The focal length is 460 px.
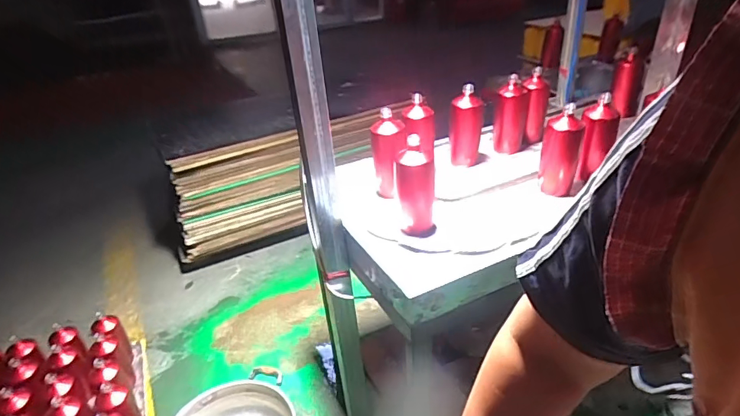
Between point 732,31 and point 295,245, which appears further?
point 295,245

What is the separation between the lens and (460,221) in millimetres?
982

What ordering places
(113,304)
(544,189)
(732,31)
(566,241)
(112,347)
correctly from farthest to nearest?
(113,304) > (112,347) > (544,189) > (566,241) > (732,31)

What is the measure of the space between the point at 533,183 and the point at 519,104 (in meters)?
0.255

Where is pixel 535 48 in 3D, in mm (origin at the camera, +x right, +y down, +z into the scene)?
(876, -845, 2438)

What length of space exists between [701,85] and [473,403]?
0.327m

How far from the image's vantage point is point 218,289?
1.826m

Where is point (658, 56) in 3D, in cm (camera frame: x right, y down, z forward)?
(75.9, -39.9, 121.3)

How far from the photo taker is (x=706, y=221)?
179mm

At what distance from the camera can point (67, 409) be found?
43.62 inches

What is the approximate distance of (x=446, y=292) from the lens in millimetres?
815

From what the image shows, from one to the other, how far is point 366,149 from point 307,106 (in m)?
1.274

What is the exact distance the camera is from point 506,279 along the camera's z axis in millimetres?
865

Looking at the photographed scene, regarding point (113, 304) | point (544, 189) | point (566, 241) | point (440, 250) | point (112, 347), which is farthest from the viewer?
point (113, 304)

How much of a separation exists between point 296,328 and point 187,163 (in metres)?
0.729

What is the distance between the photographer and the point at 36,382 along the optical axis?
123.0cm

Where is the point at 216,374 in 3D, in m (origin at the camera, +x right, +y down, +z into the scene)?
(-0.506, 0.548, 1.521)

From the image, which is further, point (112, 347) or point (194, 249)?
point (194, 249)

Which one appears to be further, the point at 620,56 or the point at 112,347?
the point at 620,56

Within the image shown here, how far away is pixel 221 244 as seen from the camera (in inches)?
76.64

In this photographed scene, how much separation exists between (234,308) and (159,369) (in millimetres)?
338

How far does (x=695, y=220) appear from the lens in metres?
0.183

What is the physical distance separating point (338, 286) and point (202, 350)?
0.789m
